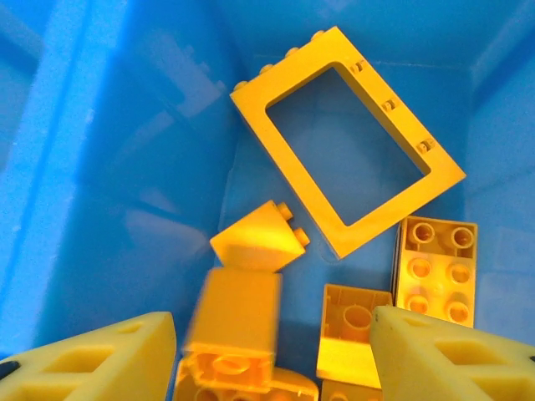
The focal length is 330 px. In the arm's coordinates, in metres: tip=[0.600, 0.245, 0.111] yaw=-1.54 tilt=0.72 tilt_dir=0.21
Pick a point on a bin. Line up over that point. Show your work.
Bin: at (132, 159)
Spot straight below the gripper: (296, 308)
Offset right in the image ≈ -0.040 m
Offset up in the image ≈ 0.049 m
Image right, in the arm's axes = (cos(yaw), sin(yaw)) = (cos(-1.54), sin(-1.54)) = (0.031, -1.000)
Image up, in the arm's axes = (-sin(yaw), cos(yaw)) = (1.000, 0.031)
Move = offset right × image right + offset up × image up = -0.040 × (0.031, -1.000) + 0.049 × (1.000, 0.031) = (0.048, 0.042) m
Goal = tip + move = (0.600, 0.245) + (0.048, 0.042) = (0.648, 0.287) m
Distance to move = √(0.048² + 0.042²) = 0.064 m
Lined up already (within 0.02 m)? 0.064 ≥ 0.02, so no
